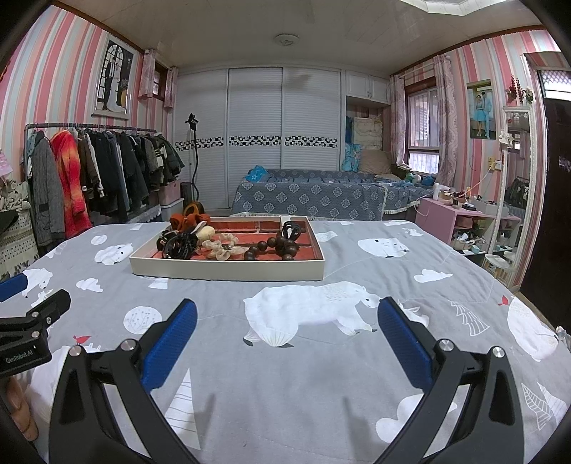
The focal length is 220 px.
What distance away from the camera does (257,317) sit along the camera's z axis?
9.64 inches

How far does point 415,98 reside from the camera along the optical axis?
2664 mm

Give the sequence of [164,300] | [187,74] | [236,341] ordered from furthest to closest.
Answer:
[187,74]
[164,300]
[236,341]

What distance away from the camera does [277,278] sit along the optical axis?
319 millimetres

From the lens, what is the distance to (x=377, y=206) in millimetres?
1777

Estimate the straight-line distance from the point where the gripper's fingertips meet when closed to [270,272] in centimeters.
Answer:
18.7

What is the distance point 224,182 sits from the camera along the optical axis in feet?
11.651

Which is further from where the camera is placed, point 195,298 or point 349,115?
point 349,115

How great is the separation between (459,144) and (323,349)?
2736mm

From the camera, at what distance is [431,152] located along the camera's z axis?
8.482ft

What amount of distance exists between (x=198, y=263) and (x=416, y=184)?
116.26 inches

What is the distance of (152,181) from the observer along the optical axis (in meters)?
2.045

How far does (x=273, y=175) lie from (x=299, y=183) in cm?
171.1

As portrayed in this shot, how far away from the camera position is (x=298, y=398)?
14.3 cm

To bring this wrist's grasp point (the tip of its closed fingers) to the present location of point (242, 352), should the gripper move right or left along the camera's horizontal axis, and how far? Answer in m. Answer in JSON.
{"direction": "left", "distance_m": 0.045}

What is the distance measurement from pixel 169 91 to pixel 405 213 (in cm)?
380.3

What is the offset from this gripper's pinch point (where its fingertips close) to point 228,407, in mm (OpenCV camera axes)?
(-47, 101, 2)

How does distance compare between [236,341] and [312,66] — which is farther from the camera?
[312,66]

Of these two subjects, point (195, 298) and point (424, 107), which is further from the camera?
point (424, 107)

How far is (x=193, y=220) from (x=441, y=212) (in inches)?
71.55

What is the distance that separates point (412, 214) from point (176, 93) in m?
4.012

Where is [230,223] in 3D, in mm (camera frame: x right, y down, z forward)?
(-137, -27, 531)

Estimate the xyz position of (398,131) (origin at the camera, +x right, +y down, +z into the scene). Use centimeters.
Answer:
(181.3, -166.2, 295.9)

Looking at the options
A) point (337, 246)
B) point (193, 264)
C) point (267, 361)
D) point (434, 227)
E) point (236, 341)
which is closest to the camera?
point (267, 361)

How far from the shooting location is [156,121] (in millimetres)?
2661

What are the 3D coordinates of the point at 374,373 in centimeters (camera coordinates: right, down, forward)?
(8.0, 12.7, 16.0)

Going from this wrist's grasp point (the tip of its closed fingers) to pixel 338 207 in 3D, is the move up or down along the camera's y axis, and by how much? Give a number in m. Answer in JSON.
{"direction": "up", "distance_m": 0.259}
